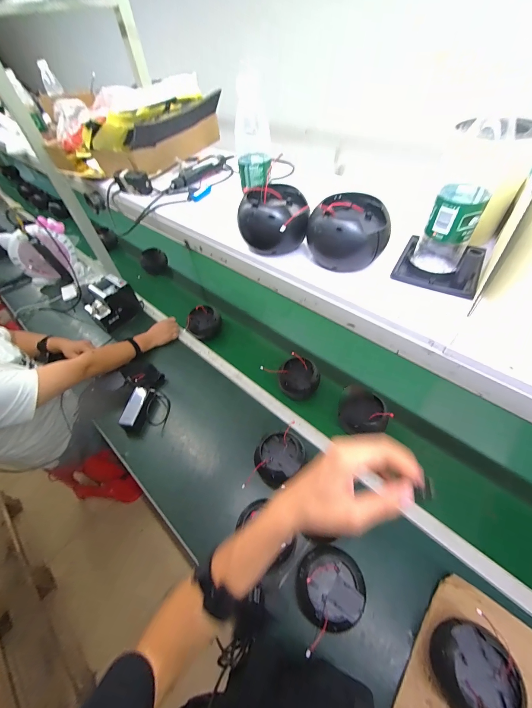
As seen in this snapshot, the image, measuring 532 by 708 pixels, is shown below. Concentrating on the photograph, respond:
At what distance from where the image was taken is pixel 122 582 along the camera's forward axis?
1263 mm

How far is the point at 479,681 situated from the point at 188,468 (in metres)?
0.687

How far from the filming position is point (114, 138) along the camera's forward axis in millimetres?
721

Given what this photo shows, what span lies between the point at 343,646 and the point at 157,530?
3.599 ft

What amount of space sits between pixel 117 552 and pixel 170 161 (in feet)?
5.401

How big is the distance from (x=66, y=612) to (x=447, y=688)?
1.491 metres

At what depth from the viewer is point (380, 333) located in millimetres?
434

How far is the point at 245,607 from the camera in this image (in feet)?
1.012

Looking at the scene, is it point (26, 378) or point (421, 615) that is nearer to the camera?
point (421, 615)

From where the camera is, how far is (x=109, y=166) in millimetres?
796

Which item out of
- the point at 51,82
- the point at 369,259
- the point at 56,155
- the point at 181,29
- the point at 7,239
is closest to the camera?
the point at 369,259

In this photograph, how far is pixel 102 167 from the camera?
31.68 inches

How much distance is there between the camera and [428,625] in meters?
0.543

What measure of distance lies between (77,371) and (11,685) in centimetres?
123.3

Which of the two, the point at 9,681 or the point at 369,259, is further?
the point at 9,681

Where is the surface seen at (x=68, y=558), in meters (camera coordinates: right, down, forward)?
(-0.922, 0.952, 1.306)

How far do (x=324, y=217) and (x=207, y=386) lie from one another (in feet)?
2.184

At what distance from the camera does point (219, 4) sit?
1.008 m

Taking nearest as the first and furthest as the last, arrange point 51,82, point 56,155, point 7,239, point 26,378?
point 26,378 < point 56,155 < point 51,82 < point 7,239

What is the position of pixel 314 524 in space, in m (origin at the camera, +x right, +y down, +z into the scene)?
(0.046, 0.163, 0.268)

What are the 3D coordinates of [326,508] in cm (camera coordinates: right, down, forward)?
(5.7, 14.6, 26.5)

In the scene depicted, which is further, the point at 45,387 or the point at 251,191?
the point at 45,387

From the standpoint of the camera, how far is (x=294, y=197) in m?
0.493
